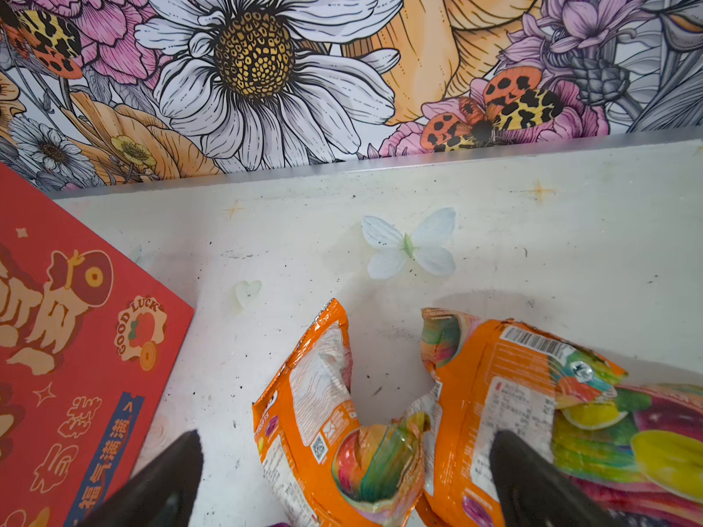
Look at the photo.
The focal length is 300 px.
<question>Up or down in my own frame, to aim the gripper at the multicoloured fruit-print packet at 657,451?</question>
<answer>down</answer>
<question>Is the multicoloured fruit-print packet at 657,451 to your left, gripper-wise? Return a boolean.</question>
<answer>false</answer>
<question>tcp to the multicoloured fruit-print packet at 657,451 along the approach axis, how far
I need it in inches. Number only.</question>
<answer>1.6</answer>
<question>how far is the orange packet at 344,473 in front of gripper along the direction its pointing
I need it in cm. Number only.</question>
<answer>3.9</answer>
